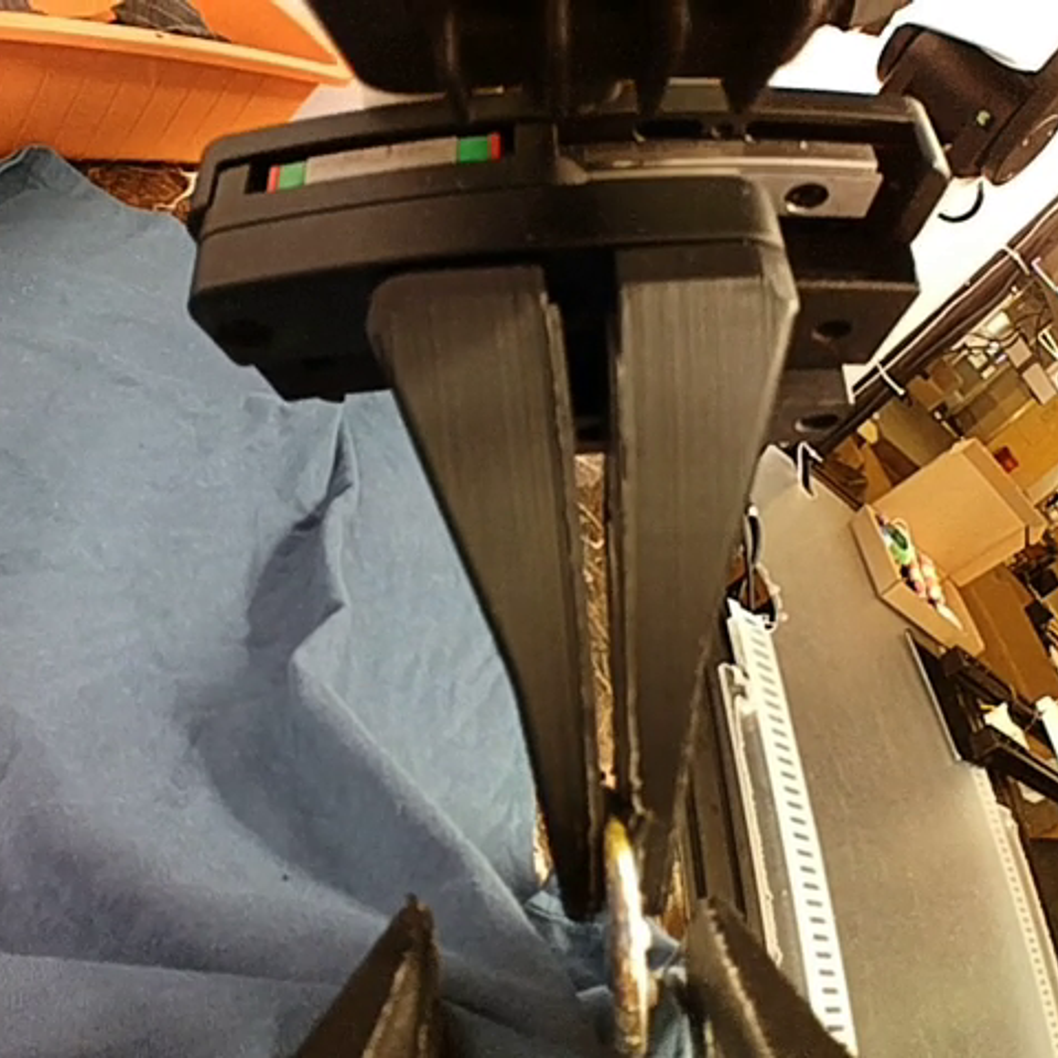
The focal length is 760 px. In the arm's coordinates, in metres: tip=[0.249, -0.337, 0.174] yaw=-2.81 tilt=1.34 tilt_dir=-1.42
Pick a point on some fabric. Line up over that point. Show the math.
Fabric: pixel (186, 704)
Where the gripper would land: (565, 931)
Error right in the picture ≈ -0.045 m
Error up in the picture ≈ 0.105 m
Picture right, in the arm's axes = (cos(yaw), sin(yaw)) = (cos(-2.81), sin(-2.81)) = (-0.946, -0.326)
Picture up, in the arm's axes = (-sin(yaw), cos(yaw)) = (0.326, -0.946)
Move = error right × picture right + error up × picture up = -0.045 × (-0.946, -0.326) + 0.105 × (0.326, -0.946) = (0.077, -0.085) m
Goal = tip + move = (0.249, -0.337) + (0.077, -0.085) = (0.326, -0.422) m
Length of the move = √(0.077² + (-0.085)²) = 0.115 m
Lined up before the move (within 0.02 m)? 0.115 ≥ 0.02, so no
